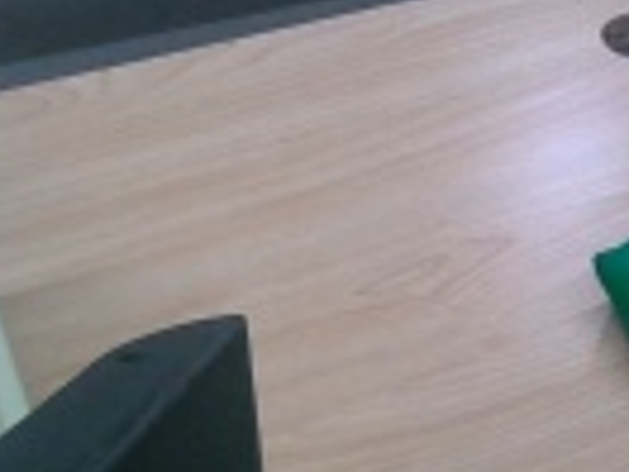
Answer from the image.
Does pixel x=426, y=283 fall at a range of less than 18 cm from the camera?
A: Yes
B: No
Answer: B
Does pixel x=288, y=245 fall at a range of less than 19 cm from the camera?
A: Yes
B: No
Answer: B
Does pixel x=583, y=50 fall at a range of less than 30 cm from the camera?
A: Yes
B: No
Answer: B
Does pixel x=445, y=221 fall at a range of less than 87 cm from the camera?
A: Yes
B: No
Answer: A
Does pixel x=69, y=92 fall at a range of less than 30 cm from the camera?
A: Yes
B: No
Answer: B
